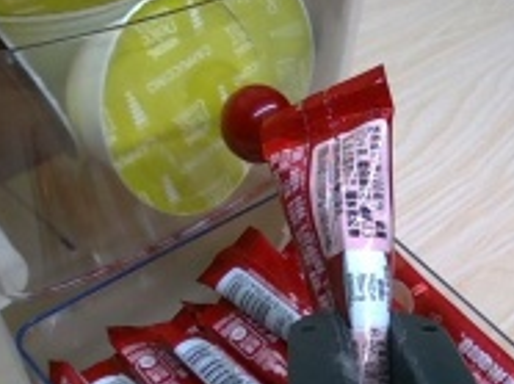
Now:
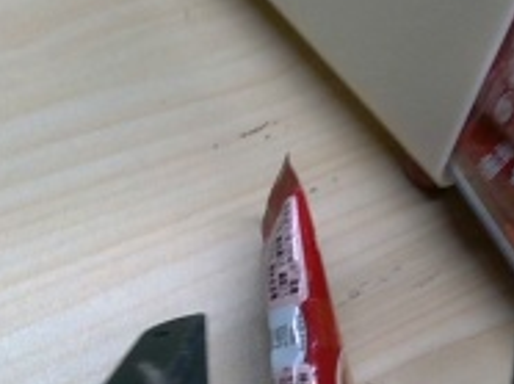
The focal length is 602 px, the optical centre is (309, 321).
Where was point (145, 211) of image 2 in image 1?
out of view
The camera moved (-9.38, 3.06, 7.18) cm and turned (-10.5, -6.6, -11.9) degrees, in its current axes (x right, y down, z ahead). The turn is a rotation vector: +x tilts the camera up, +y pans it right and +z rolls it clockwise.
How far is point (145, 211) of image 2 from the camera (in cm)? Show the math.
Match in image 1: out of view, so can't triangulate
Estimated depth ≈ 15.5 cm
